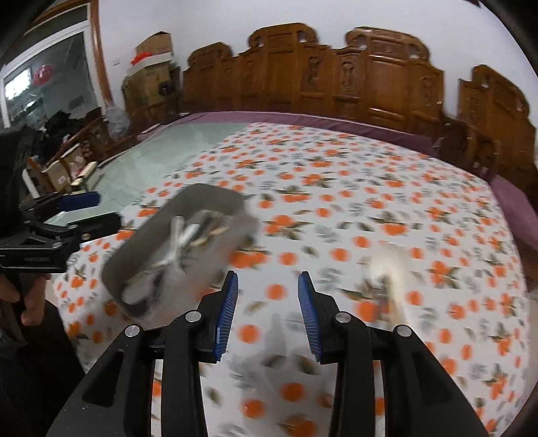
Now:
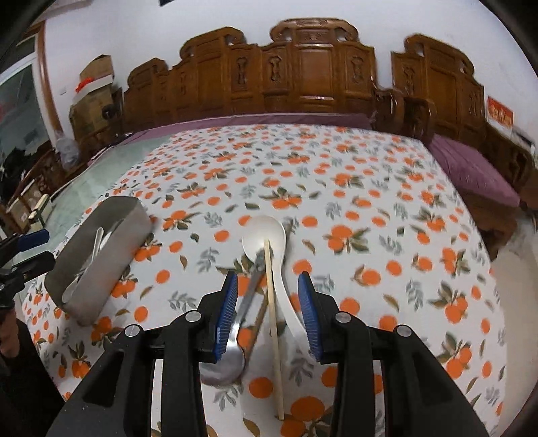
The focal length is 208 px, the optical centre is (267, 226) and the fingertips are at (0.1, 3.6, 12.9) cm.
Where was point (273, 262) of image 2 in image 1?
[395, 291]
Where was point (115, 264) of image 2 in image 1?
[212, 267]
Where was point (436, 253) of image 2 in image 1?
[498, 296]
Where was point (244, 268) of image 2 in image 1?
[364, 293]
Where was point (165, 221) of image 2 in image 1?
[267, 224]
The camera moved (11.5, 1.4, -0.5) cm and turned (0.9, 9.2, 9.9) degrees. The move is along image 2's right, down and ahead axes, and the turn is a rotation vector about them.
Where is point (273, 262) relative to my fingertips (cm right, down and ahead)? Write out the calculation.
Same point in image 1: (395, 291)
Lens distortion: too large to triangulate
Depth by eye ≈ 22.4 cm
Right of the camera = (x - centre x) × depth / focal length = (273 - 267) × 22.4 / 208 = 0.6 cm
Down from the camera = (y - centre y) × depth / focal length = (262 - 226) × 22.4 / 208 = 3.9 cm
Offset = (right, down, depth) - fingertips = (0.6, 3.9, 22.4) - (0.1, 3.6, 12.9) = (0.5, 0.3, 9.5) cm
Would the fingertips close on that exact spot? no
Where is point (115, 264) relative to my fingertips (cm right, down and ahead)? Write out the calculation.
Same point in image 1: (212, 267)
Lens distortion: too large to triangulate
Depth by eye ≈ 22.4 cm
Right of the camera ≈ -20.7 cm
Down from the camera ≈ 5.2 cm
Offset = (right, down, depth) - fingertips = (-20.7, 5.2, 22.4) - (0.1, 3.6, 12.9) = (-20.8, 1.6, 9.5) cm
Would the fingertips close on that exact spot? no
